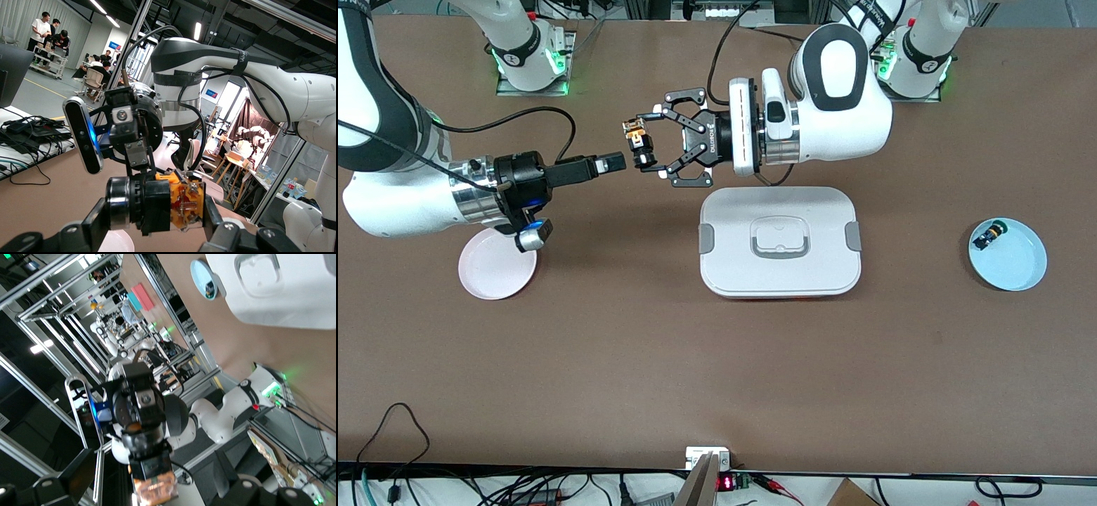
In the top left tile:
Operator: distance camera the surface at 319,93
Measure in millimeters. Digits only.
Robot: 396
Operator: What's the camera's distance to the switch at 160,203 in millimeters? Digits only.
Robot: 136
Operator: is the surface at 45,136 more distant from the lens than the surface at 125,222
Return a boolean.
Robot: True
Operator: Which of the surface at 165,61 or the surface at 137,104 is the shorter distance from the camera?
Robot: surface at 137,104
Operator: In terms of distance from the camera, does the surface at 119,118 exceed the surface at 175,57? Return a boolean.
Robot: False
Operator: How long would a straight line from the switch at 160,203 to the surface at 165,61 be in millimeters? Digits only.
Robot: 269
